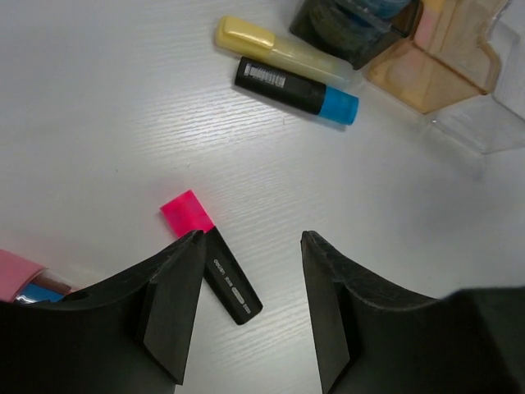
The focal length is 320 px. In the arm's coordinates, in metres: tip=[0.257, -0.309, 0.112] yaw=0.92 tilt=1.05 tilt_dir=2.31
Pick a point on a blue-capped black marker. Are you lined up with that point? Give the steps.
Blue-capped black marker: pixel (295, 89)
Spot straight below the gripper: (222, 239)
Gap right in the picture ≈ 0.055 m
Gap up in the picture ≈ 0.116 m
Picture right, in the arm's axes = (cos(yaw), sin(yaw)) = (cos(0.92), sin(0.92)) = (0.606, 0.796)
Picture up, in the arm's axes = (-sin(yaw), cos(yaw)) = (-0.796, 0.606)
Move = gap right × picture right + gap up × picture up = 0.055 × (0.606, 0.796) + 0.116 × (-0.796, 0.606) = (-0.059, 0.114) m
Goal = tip + move = (0.257, -0.309) + (-0.059, 0.114) = (0.198, -0.195) m
Distance to move = √((-0.059)² + 0.114²) = 0.128 m
Lined up (within 0.02 m)? 0.128 ≥ 0.02, so no
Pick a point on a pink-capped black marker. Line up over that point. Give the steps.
Pink-capped black marker: pixel (215, 261)
Spot straight below the gripper: (222, 239)
Gap right in the picture ≈ -0.006 m
Gap up in the picture ≈ -0.016 m
Picture right, in the arm's axes = (cos(yaw), sin(yaw)) = (cos(0.92), sin(0.92)) = (0.606, 0.796)
Picture up, in the arm's axes = (-sin(yaw), cos(yaw)) = (-0.796, 0.606)
Move = gap right × picture right + gap up × picture up = -0.006 × (0.606, 0.796) + (-0.016) × (-0.796, 0.606) = (0.009, -0.014) m
Goal = tip + move = (0.257, -0.309) + (0.009, -0.014) = (0.266, -0.323) m
Distance to move = √(0.009² + (-0.014)²) = 0.017 m
Lined up before the move (within 0.02 m)? 0.017 < 0.02, so yes
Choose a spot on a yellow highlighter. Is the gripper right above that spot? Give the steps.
Yellow highlighter: pixel (279, 51)
Spot straight below the gripper: (222, 239)
Gap right in the picture ≈ 0.042 m
Gap up in the picture ≈ 0.148 m
Picture right, in the arm's axes = (cos(yaw), sin(yaw)) = (cos(0.92), sin(0.92)) = (0.606, 0.796)
Picture up, in the arm's axes = (-sin(yaw), cos(yaw)) = (-0.796, 0.606)
Move = gap right × picture right + gap up × picture up = 0.042 × (0.606, 0.796) + 0.148 × (-0.796, 0.606) = (-0.092, 0.123) m
Goal = tip + move = (0.257, -0.309) + (-0.092, 0.123) = (0.165, -0.186) m
Distance to move = √((-0.092)² + 0.123²) = 0.154 m
Lined up (within 0.02 m)? 0.154 ≥ 0.02, so no
